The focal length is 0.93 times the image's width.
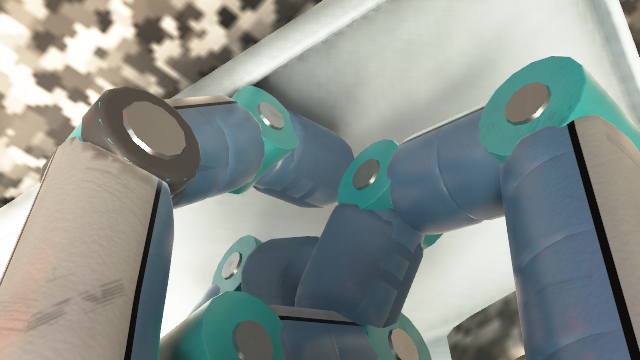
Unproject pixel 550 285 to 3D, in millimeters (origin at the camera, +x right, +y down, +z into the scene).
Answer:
(21, 10, 55)

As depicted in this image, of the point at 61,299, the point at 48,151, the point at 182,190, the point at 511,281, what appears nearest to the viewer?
the point at 61,299

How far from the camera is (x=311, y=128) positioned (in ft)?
0.349

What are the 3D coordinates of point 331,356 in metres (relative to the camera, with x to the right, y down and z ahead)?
(0.001, 0.022, 0.074)

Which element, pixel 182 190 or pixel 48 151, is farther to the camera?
pixel 48 151

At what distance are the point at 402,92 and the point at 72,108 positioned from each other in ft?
0.217

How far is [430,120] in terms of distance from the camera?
12.0 centimetres

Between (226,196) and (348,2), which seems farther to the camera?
(226,196)

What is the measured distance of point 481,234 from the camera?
14.2 centimetres

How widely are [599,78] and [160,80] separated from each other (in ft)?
0.278

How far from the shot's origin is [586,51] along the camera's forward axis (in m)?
0.111

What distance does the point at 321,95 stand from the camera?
11.6 cm

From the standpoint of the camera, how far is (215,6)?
0.107 meters

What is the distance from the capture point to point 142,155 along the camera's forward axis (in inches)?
2.77

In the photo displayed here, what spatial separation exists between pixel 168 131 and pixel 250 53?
0.122 feet

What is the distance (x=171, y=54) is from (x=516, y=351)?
105mm

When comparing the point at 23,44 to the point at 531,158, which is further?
the point at 23,44

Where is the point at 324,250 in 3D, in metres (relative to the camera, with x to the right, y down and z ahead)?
(0.001, 0.010, 0.089)

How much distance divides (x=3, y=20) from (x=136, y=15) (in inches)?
0.95

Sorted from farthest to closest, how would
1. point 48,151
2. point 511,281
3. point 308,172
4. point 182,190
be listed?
point 511,281, point 48,151, point 308,172, point 182,190

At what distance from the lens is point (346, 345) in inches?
3.07

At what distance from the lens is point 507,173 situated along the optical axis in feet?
0.227
